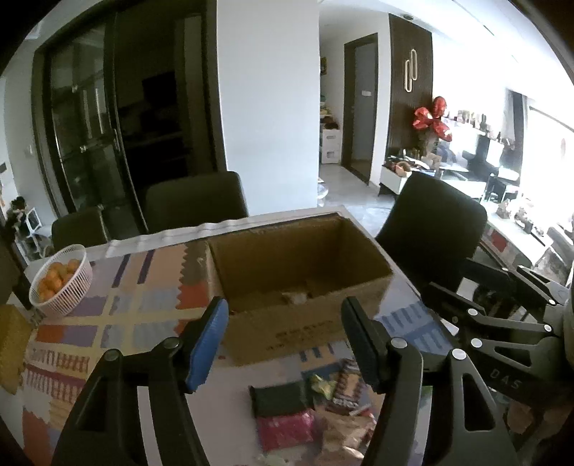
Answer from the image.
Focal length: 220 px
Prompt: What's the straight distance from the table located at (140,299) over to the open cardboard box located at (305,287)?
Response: Best guess: 0.37 m.

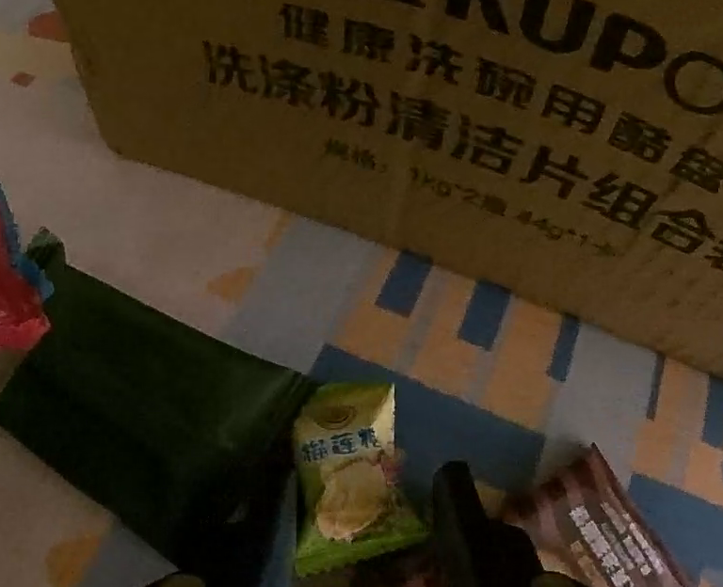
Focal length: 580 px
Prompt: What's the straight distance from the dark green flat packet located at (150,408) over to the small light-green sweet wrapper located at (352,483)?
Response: Best guess: 0.05 m.

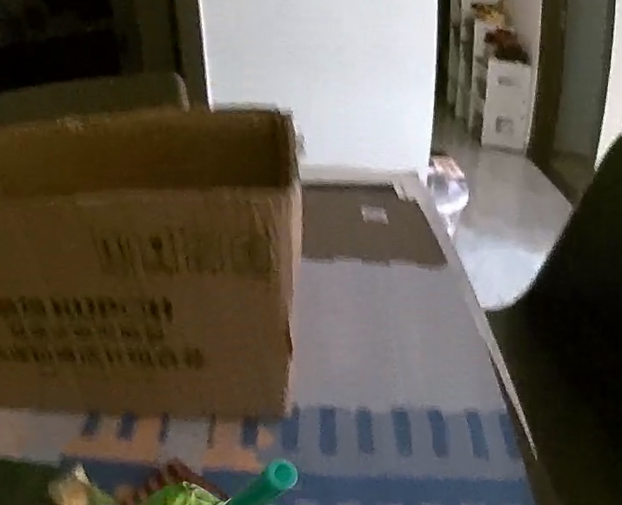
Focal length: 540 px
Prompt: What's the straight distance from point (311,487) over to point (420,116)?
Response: Best guess: 1.31 m.

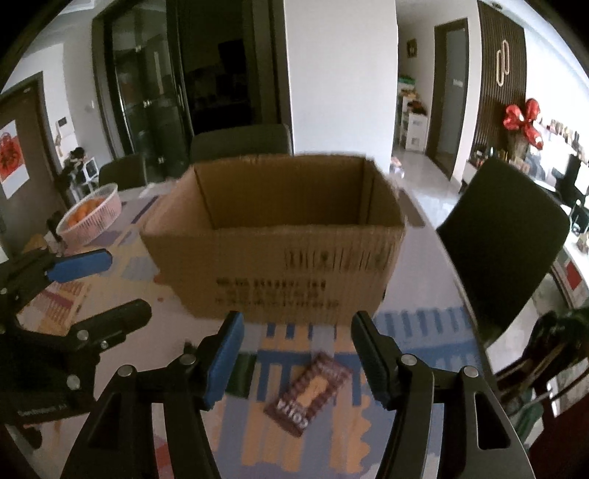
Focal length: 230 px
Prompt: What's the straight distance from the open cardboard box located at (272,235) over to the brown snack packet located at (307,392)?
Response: Best guess: 0.16 m.

